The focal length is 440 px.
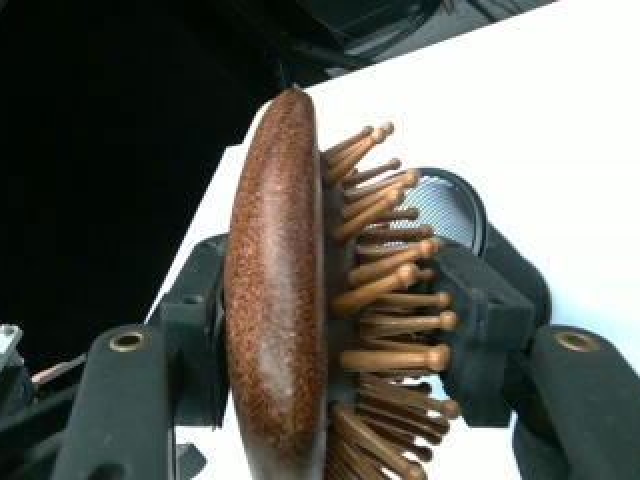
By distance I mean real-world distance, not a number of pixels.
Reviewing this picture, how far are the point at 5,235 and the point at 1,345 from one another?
1.041 metres

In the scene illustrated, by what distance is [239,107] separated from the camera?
5.297 feet

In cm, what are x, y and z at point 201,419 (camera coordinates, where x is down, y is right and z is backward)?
(3.2, -2.1, -7.6)

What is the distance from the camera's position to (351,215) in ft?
0.306

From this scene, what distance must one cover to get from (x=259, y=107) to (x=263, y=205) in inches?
67.54

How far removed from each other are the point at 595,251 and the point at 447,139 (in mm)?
153

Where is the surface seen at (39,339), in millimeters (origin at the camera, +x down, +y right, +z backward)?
(275, -778, -1142)

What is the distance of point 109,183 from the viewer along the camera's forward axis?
4.117 ft

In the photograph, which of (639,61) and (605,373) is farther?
(639,61)

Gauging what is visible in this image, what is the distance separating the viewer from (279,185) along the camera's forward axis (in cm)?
7.1

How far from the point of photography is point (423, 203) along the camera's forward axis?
255mm

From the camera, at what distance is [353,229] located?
90mm

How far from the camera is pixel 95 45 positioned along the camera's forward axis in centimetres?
118.8

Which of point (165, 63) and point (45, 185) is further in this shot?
point (165, 63)

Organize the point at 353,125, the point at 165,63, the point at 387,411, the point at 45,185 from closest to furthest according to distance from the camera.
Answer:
the point at 387,411
the point at 353,125
the point at 45,185
the point at 165,63

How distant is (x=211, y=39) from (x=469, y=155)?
140.6cm

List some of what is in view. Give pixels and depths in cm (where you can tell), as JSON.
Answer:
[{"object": "black mesh cup", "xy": [455, 205]}, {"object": "white tabletop", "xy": [605, 151], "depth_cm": 27.6}, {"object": "wooden hairbrush", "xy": [279, 291], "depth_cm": 6.4}]

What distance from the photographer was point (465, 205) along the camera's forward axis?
0.218m
